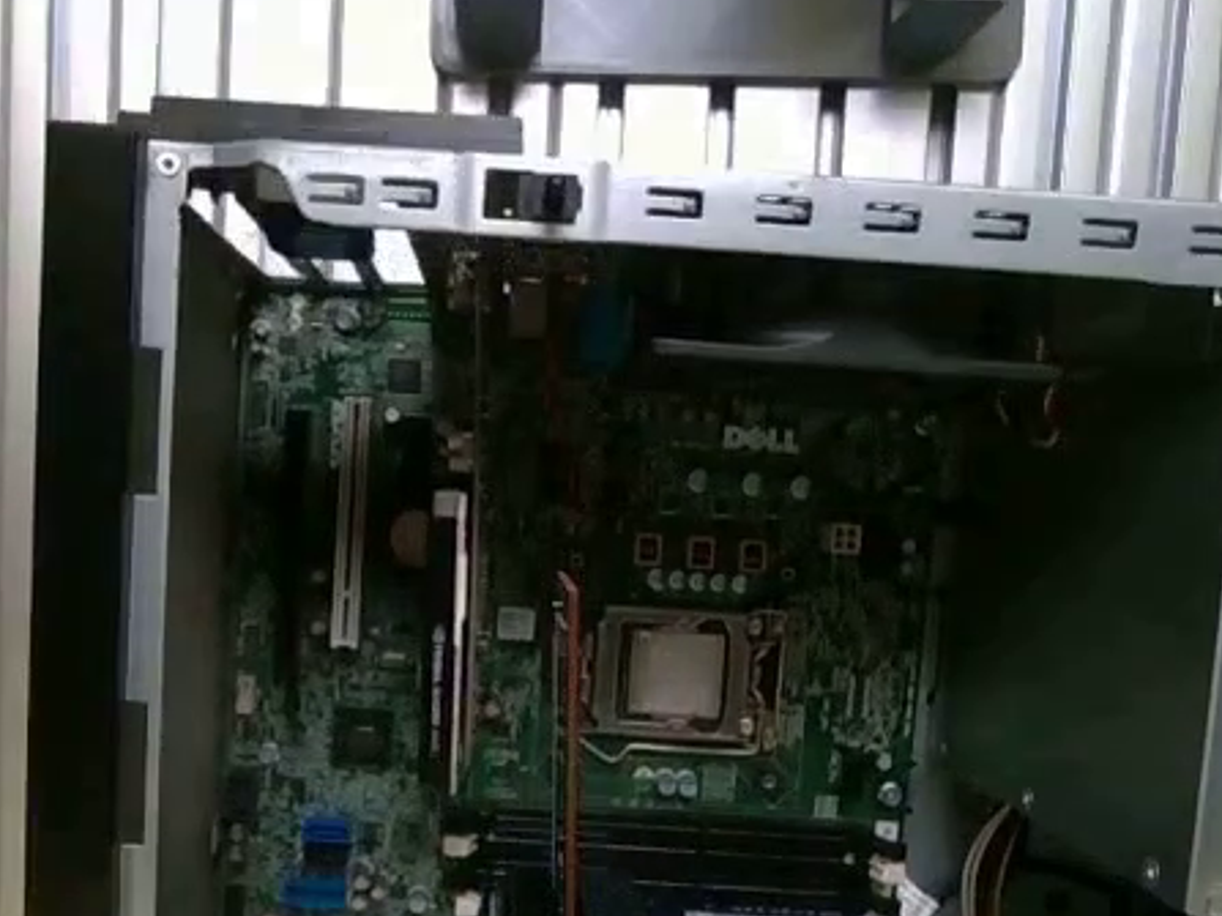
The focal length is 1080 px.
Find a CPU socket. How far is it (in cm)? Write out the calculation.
Pixel: (673, 665)
Edge pixels: (671, 611), (671, 739)
Size in pixels = 739 − 611 = 128 px
True size ≈ 4.6 cm
Distance from the camera = focal length × true size ÷ size in pixels = 1080 × 4.6 ÷ 128 = 38.8 cm
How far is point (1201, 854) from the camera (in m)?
0.24
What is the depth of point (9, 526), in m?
0.39
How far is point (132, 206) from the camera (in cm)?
22.1
